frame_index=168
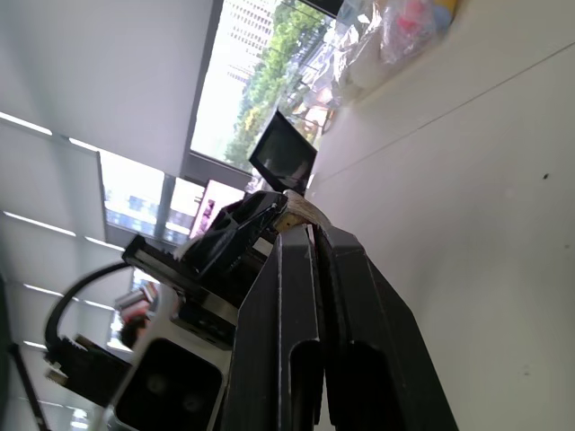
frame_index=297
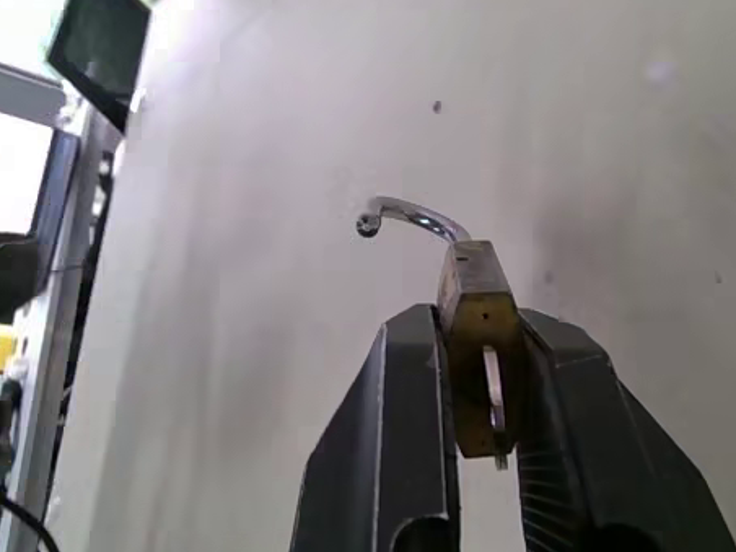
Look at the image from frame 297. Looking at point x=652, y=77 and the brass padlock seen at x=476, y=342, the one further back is point x=652, y=77.
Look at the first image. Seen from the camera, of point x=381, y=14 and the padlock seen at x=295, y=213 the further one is point x=381, y=14.
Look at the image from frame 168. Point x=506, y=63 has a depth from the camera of 10.8 inches.
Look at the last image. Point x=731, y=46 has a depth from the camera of 4.4 inches.
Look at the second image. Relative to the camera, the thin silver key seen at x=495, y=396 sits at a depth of 3.2 inches.
